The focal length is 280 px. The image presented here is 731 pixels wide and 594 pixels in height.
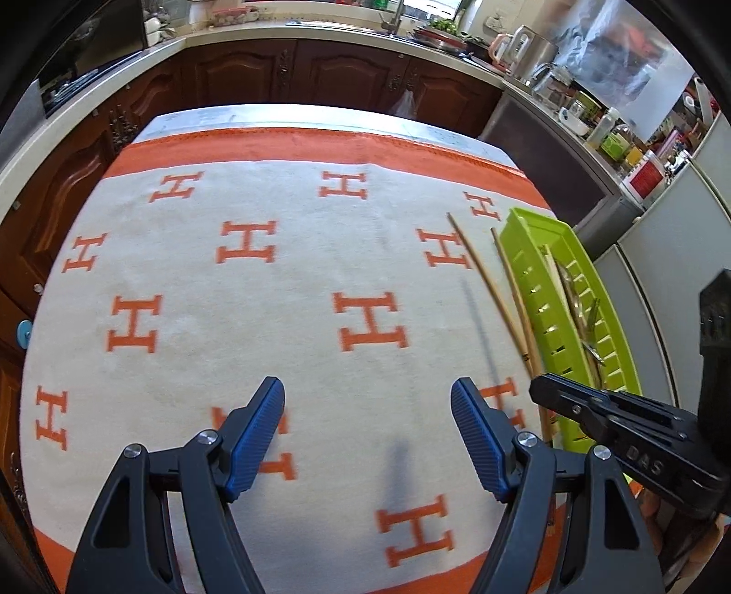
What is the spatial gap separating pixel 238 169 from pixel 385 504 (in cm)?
31.3

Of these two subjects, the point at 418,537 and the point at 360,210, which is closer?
the point at 418,537

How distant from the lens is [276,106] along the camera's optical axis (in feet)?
1.108

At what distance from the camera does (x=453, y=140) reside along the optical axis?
0.409 metres

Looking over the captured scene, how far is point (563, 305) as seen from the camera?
192 mm

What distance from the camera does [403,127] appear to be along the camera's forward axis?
0.381 m

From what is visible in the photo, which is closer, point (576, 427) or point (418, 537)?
point (418, 537)

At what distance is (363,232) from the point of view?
23.4 centimetres

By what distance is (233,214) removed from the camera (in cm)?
21.2

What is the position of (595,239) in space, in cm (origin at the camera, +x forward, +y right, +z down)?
(54.1, 61.5, -18.8)

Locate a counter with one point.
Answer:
[319,33]

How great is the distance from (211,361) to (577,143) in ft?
2.873

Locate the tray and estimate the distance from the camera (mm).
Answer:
[525,255], 236 mm

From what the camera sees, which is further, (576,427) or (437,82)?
(437,82)

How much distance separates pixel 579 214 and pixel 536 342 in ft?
1.945

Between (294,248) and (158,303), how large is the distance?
4.41 inches

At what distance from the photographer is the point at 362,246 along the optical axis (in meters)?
0.226

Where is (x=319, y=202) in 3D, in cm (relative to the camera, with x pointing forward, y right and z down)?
(24.1, -4.0, -9.8)

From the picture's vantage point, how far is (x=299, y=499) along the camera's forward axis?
0.424 ft
